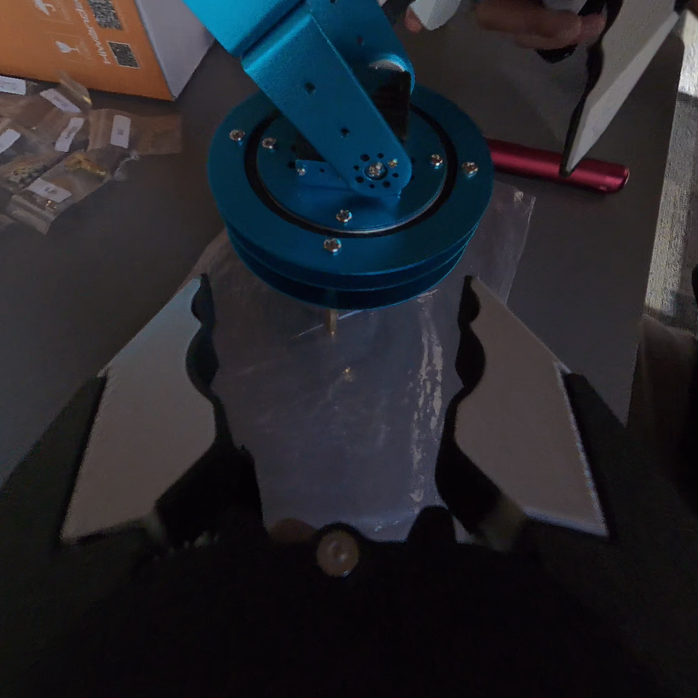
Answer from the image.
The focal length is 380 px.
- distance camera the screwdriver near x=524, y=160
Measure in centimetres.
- 24.1 centimetres
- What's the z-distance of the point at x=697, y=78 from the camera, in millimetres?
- 1551 millimetres
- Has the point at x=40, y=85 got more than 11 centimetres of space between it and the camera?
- Yes
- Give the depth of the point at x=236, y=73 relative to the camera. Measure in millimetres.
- 281 millimetres
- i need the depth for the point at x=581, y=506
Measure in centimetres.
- 6.5 centimetres
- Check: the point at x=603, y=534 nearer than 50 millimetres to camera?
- No
